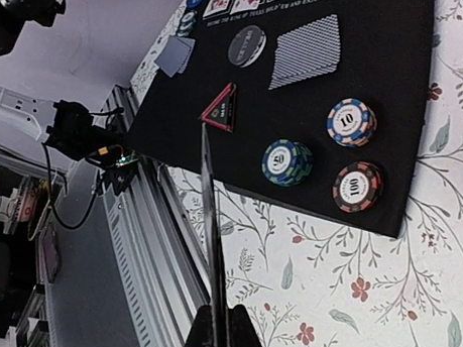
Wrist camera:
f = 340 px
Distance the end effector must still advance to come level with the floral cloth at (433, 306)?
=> Roughly 59mm.
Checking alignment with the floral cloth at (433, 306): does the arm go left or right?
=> Right.
